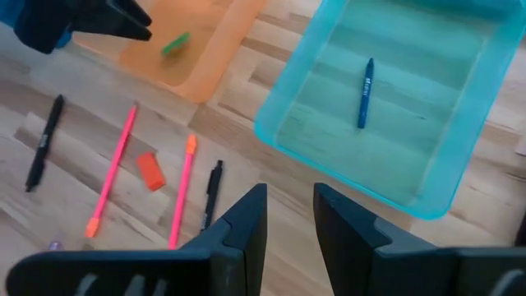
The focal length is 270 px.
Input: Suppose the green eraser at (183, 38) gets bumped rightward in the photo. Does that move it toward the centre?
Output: yes
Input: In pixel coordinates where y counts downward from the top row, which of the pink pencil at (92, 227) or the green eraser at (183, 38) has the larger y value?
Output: the pink pencil
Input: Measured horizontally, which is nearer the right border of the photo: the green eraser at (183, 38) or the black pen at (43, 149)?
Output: the green eraser
